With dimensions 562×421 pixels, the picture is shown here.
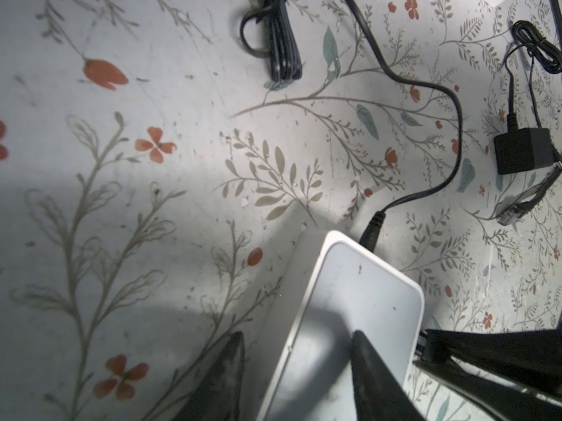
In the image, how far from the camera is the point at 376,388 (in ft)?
0.214

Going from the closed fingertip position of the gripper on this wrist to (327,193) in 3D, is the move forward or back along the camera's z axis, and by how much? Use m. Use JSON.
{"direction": "forward", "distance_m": 0.029}

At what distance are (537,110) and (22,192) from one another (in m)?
0.436

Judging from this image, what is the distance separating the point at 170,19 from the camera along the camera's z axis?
96 millimetres

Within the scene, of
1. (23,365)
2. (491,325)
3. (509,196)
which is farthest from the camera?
(509,196)

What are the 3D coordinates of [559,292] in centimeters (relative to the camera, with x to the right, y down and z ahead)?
(33.0, 9.1, 25.7)

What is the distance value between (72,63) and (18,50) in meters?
0.012

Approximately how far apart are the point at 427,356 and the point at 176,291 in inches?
5.25

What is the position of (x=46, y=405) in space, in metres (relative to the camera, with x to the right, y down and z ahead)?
(-0.070, 0.054, 0.076)

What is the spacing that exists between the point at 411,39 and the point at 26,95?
0.207 m

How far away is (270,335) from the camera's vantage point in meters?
0.096

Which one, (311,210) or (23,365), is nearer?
(23,365)

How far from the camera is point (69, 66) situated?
0.270 feet

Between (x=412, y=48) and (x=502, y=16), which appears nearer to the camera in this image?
(x=412, y=48)

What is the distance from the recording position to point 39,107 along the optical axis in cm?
7.9

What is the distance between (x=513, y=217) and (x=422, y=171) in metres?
0.115

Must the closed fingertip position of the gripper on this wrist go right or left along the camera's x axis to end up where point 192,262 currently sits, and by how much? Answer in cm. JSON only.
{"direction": "left", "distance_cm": 4.0}

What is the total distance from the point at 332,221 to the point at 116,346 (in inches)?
3.89

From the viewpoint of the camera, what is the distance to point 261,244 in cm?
10.7

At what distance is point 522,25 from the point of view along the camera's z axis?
22.9 centimetres

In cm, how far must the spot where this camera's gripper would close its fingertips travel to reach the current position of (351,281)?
3.3

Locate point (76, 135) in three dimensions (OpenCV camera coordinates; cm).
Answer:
(-6.6, -2.3, 8.2)

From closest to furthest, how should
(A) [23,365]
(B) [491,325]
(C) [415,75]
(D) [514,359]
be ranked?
(A) [23,365]
(D) [514,359]
(C) [415,75]
(B) [491,325]

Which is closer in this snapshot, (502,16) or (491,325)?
(491,325)

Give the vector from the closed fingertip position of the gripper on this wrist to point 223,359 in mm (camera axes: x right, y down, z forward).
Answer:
(-24, -6, -15)

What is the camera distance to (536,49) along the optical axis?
23.2cm

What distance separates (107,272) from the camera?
83 millimetres
